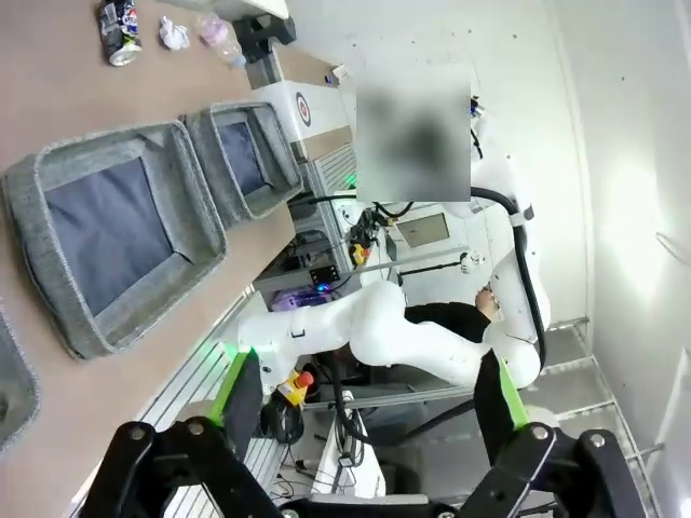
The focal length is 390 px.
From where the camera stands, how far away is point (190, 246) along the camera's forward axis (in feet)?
1.864

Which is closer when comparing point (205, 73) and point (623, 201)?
point (205, 73)

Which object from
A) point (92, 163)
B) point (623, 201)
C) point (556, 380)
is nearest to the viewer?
point (92, 163)

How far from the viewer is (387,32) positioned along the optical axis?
2.934 meters

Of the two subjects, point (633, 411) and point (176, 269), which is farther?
point (633, 411)

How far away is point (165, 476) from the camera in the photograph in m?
0.087

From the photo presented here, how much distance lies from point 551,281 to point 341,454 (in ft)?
10.711

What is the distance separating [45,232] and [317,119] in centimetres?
192.1

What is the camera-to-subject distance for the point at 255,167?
854mm

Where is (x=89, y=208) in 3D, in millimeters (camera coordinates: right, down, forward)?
(-318, -69, 402)

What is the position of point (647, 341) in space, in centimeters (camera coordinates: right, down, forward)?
(218.8, 55.8, 225.3)

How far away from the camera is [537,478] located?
83 mm

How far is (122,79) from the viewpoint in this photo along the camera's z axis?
18.71 inches

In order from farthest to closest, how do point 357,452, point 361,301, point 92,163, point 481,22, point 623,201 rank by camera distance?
point 481,22 → point 623,201 → point 357,452 → point 361,301 → point 92,163

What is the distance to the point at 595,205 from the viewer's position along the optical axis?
9.730 ft

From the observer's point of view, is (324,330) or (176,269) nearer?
(176,269)

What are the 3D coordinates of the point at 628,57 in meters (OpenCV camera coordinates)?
(1.783, -1.326, 1.783)

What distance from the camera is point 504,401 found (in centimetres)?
10.9

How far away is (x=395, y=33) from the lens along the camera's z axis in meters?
2.928

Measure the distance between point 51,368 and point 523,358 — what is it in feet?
2.628

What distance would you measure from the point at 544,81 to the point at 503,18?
650 mm

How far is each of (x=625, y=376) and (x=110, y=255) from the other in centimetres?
356.7

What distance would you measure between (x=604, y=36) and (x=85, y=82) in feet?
9.782
